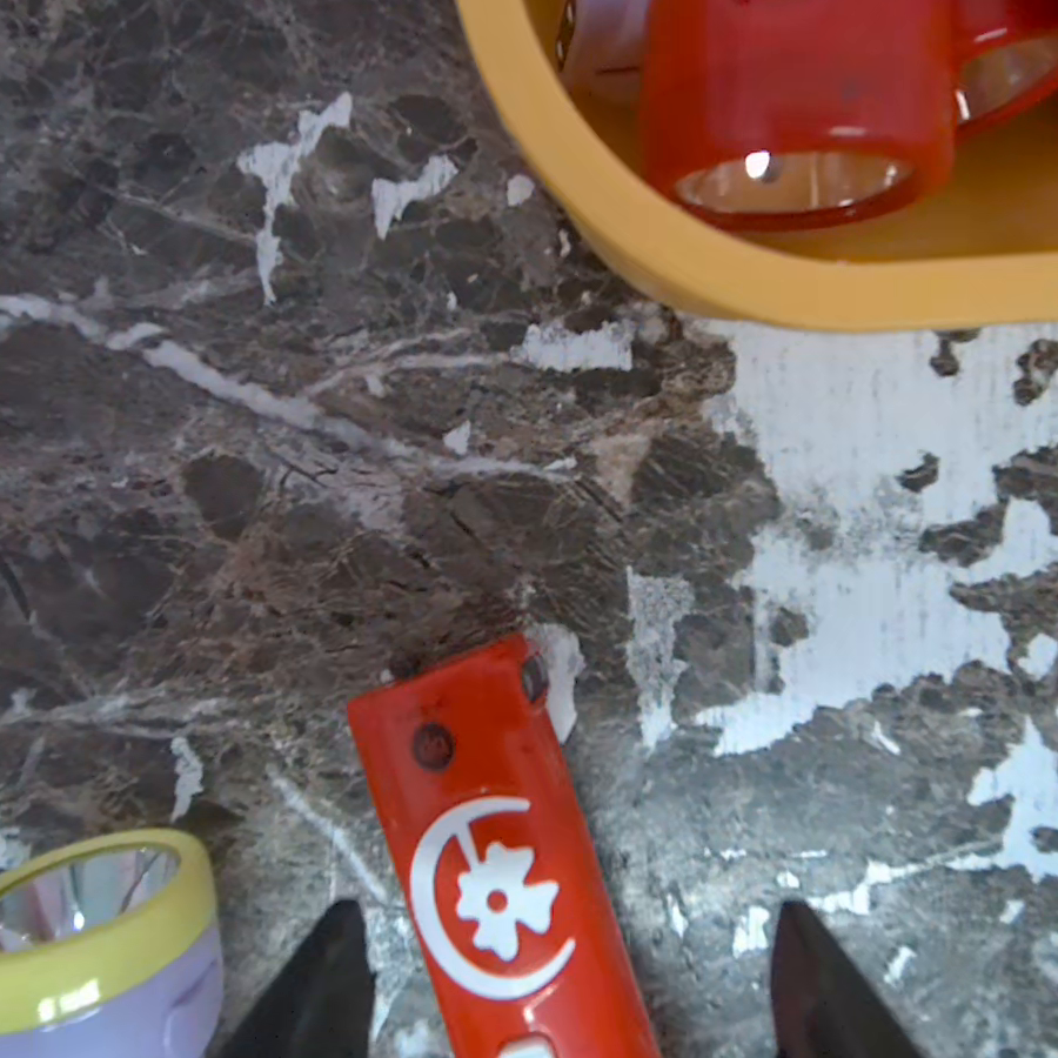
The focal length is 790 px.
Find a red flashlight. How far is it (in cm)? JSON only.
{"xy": [799, 8], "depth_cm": 10.1}
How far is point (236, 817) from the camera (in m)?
0.169
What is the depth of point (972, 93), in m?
0.141
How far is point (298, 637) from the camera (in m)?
0.168
